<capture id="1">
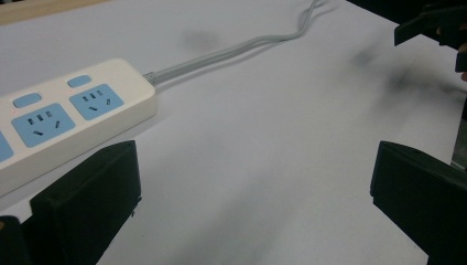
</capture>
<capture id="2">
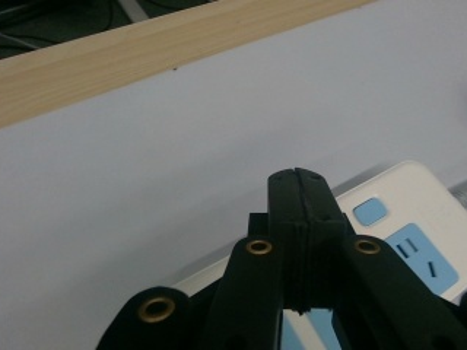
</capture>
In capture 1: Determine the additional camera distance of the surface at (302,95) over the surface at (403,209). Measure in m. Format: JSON {"value_m": 0.239}
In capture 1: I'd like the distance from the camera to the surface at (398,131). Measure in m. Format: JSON {"value_m": 0.304}
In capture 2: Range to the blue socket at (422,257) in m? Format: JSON {"value_m": 0.148}
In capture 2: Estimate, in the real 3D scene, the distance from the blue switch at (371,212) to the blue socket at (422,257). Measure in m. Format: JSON {"value_m": 0.032}
